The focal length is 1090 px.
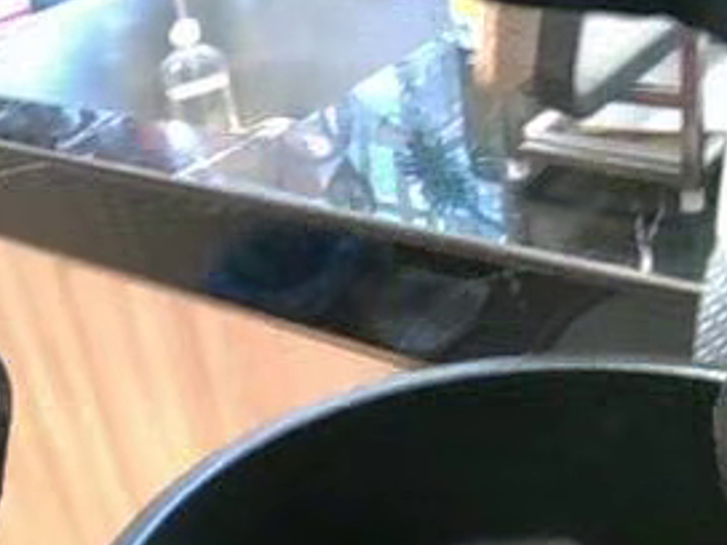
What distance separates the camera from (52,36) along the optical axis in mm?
1132

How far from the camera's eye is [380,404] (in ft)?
1.434

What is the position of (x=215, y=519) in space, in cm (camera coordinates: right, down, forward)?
(-5.3, 9.0, 38.6)

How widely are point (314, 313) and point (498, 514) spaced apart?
314mm

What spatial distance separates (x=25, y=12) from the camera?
1194 millimetres

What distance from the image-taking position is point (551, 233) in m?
0.596

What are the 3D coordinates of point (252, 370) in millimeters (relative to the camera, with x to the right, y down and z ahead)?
(-84, 76, 829)

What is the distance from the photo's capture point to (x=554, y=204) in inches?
24.59

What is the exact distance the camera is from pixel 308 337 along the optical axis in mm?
767

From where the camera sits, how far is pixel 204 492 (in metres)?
0.382

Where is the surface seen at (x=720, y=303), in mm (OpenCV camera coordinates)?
(134, 12, 413)

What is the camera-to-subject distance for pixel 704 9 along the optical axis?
223mm

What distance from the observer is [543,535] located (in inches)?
17.80
